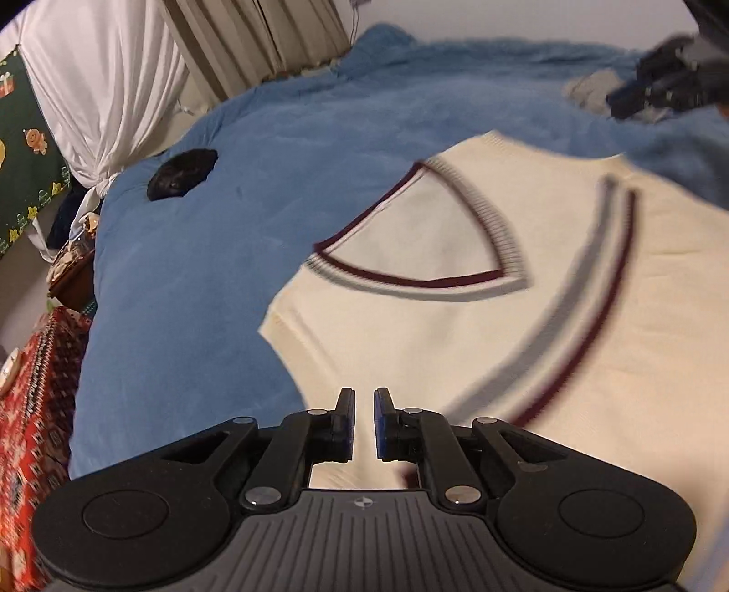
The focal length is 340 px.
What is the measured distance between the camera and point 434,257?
29.8 centimetres

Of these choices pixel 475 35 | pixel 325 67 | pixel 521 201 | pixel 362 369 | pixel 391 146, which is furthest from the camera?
pixel 325 67

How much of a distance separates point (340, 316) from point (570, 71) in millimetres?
900

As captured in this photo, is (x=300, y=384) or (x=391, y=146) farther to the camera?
(x=391, y=146)

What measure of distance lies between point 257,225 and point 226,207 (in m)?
0.165

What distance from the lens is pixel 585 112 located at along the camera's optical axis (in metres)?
0.355

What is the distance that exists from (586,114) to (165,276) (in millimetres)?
686

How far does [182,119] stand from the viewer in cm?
129.6

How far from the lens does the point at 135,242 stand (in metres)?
0.652

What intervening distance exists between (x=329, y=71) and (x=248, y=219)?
128.3cm

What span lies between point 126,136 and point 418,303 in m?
1.692

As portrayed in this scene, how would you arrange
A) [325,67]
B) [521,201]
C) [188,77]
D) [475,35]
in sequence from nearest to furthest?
1. [521,201]
2. [475,35]
3. [188,77]
4. [325,67]

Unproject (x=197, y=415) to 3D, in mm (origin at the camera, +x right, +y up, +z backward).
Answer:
(-147, -85, -260)

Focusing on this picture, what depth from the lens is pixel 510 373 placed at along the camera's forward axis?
0.201 metres

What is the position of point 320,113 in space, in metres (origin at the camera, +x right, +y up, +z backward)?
(-0.100, 0.454, -0.654)

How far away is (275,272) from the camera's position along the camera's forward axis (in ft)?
1.229

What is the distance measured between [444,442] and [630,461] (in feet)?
0.452

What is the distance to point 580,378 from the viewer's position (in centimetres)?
17.8

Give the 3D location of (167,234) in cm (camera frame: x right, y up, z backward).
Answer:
(-40.4, 16.8, -59.2)

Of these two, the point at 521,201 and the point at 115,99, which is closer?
the point at 521,201

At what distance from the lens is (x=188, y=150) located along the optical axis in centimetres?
110.5

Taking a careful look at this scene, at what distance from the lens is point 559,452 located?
0.069m

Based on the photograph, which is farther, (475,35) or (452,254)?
(475,35)
